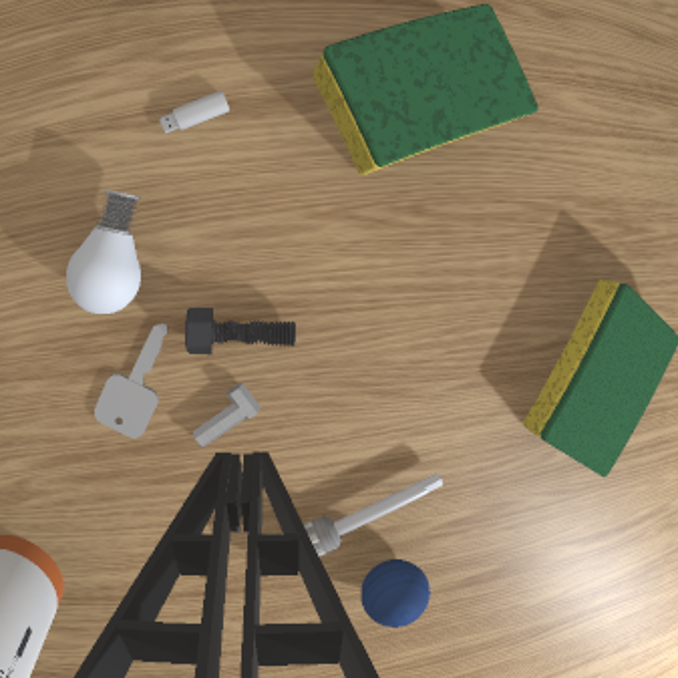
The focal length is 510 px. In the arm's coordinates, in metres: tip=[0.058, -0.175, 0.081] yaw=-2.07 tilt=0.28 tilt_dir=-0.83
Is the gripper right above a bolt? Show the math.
Bolt: pixel (212, 330)
Where the gripper would land: (238, 346)
Offset right in the picture ≈ -0.012 m
Offset up in the picture ≈ 0.011 m
Picture right, in the arm's axes = (cos(yaw), sin(yaw)) = (cos(-2.07), sin(-2.07)) = (-0.479, -0.878)
Picture up, in the arm's axes = (-sin(yaw), cos(yaw)) = (0.878, -0.479)
Move = offset right × picture right + offset up × picture up = -0.012 × (-0.479, -0.878) + 0.011 × (0.878, -0.479) = (0.015, 0.005) m
Target = tip + move = (0.058, -0.175) + (0.015, 0.005) = (0.073, -0.170) m
Distance to move = √(0.015² + 0.005²) = 0.016 m
Lined up (within 0.02 m)? 0.016 < 0.02, so yes
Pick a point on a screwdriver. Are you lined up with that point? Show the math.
Screwdriver: pixel (330, 532)
Where the gripper would land: (238, 346)
Offset right in the picture ≈ 0.041 m
Offset up in the picture ≈ -0.095 m
Picture right, in the arm's axes = (cos(yaw), sin(yaw)) = (cos(-2.07), sin(-2.07)) = (-0.479, -0.878)
Picture up, in the arm's axes = (-sin(yaw), cos(yaw)) = (0.878, -0.479)
Move = offset right × picture right + offset up × picture up = 0.041 × (-0.479, -0.878) + (-0.095) × (0.878, -0.479) = (-0.103, 0.010) m
Target = tip + move = (0.058, -0.175) + (-0.103, 0.010) = (-0.045, -0.165) m
Distance to move = √((-0.103)² + 0.010²) = 0.103 m
Lined up (within 0.02 m)? 0.103 ≥ 0.02, so no
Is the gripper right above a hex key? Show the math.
Hex key: pixel (228, 415)
Where the gripper would land: (238, 346)
Offset right in the picture ≈ -0.007 m
Offset up in the picture ≈ -0.031 m
Picture right, in the arm's axes = (cos(yaw), sin(yaw)) = (cos(-2.07), sin(-2.07)) = (-0.479, -0.878)
Picture up, in the arm's axes = (-sin(yaw), cos(yaw)) = (0.878, -0.479)
Move = offset right × picture right + offset up × picture up = -0.007 × (-0.479, -0.878) + (-0.031) × (0.878, -0.479) = (-0.024, 0.021) m
Target = tip + move = (0.058, -0.175) + (-0.024, 0.021) = (0.034, -0.154) m
Distance to move = √((-0.024)² + 0.021²) = 0.032 m
Lined up (within 0.02 m)? 0.032 ≥ 0.02, so no
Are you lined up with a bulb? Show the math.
Bulb: pixel (107, 260)
Where the gripper would land: (238, 346)
Offset right in the picture ≈ -0.051 m
Offset up in the picture ≈ 0.046 m
Picture right, in the arm's axes = (cos(yaw), sin(yaw)) = (cos(-2.07), sin(-2.07)) = (-0.479, -0.878)
Picture up, in the arm's axes = (-sin(yaw), cos(yaw)) = (0.878, -0.479)
Move = offset right × picture right + offset up × picture up = -0.051 × (-0.479, -0.878) + 0.046 × (0.878, -0.479) = (0.065, 0.023) m
Target = tip + move = (0.058, -0.175) + (0.065, 0.023) = (0.123, -0.152) m
Distance to move = √(0.065² + 0.023²) = 0.069 m
Lined up (within 0.02 m)? 0.069 ≥ 0.02, so no
